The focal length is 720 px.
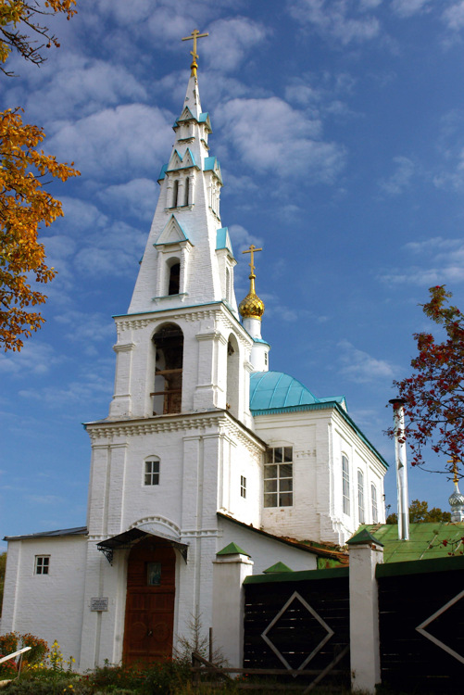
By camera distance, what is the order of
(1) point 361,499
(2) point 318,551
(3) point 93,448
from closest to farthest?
(2) point 318,551 < (3) point 93,448 < (1) point 361,499

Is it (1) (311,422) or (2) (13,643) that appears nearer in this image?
(2) (13,643)

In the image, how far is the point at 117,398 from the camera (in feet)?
72.7

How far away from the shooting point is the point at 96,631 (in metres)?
19.3

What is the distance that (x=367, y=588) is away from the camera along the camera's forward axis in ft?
30.9

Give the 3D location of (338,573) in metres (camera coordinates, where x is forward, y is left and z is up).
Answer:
(10.05, -1.48, -3.14)

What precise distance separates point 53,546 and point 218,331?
25.9 feet

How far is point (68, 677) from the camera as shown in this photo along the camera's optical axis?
14.1m

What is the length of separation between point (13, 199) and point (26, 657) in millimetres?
13116

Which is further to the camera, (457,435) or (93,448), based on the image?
(93,448)

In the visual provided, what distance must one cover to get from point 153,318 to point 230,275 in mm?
3542

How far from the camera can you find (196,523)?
19.5 meters

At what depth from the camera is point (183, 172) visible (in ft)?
82.2

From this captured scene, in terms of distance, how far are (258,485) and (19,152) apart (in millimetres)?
15382

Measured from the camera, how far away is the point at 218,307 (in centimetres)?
2205

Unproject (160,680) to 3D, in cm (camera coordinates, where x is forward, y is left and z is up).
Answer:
(1058, 104, -488)

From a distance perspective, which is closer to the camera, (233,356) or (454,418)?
(454,418)

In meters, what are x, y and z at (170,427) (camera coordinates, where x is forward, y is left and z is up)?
(20.91, 1.77, -2.32)

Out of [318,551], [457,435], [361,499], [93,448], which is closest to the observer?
[457,435]

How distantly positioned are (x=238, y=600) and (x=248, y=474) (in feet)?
37.0

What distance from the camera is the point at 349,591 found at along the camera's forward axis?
971 cm

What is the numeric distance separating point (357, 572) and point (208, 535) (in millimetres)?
10196

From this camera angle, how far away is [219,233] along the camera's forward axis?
24.7 m
